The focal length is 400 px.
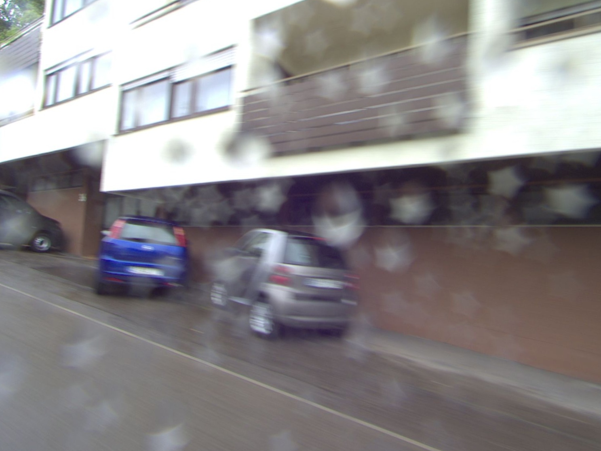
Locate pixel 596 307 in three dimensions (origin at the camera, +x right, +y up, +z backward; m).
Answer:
(4.24, -1.13, -5.76)

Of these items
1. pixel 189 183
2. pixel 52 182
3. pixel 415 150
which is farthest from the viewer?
pixel 52 182

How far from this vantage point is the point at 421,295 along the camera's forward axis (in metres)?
7.11

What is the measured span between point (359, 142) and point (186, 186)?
4171mm

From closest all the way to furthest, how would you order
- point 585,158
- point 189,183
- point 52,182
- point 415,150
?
point 415,150 → point 585,158 → point 189,183 → point 52,182

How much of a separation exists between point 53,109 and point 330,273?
1077 cm

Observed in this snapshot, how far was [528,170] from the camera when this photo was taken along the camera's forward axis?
6625mm

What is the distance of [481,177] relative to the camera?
6.81 meters

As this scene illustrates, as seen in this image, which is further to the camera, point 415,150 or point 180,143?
point 180,143

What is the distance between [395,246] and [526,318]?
237cm

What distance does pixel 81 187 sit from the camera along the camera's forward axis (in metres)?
14.0

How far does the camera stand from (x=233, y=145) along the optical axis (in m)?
7.63

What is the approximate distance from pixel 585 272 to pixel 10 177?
2016 centimetres

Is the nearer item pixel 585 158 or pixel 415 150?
pixel 415 150

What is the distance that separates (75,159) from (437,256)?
38.0 feet

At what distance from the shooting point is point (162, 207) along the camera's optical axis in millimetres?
11347

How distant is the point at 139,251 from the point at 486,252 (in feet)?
19.4

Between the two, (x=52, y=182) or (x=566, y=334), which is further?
(x=52, y=182)

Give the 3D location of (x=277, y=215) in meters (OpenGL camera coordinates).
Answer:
(-0.52, 0.21, -9.18)

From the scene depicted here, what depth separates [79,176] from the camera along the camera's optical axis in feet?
47.7

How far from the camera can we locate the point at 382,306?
293 inches

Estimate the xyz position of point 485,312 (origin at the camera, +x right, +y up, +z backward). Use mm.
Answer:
(3016, -1356, -6529)

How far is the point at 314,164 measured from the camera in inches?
259
